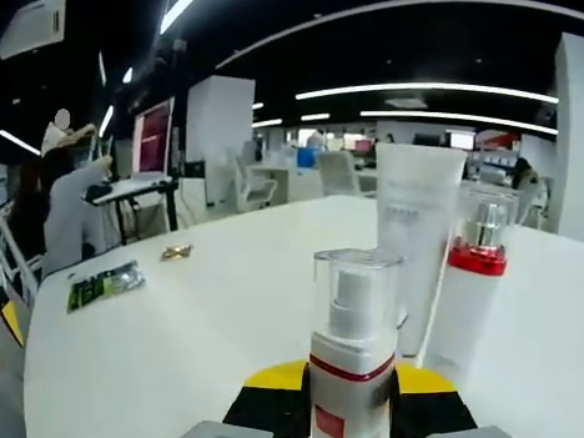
<question>What's the depth to the spot at pixel 457,75?
[A] 1751 mm
[B] 3226 mm</question>
<answer>[B]</answer>
<question>Need the farther of the spot at pixel 496,367 and the spot at pixel 295,36 from the camera.
[A] the spot at pixel 496,367
[B] the spot at pixel 295,36</question>
<answer>[B]</answer>
<question>I'd like to know how much farther the spot at pixel 175,376 is than the spot at pixel 419,151 from where the camera is.
[A] 50 mm
[B] 103 mm
[C] 211 mm</question>
<answer>[A]</answer>
<question>From where this photo was taken, how far away is the spot at pixel 539,421?
[A] 47 mm
[B] 87 mm</question>
<answer>[B]</answer>
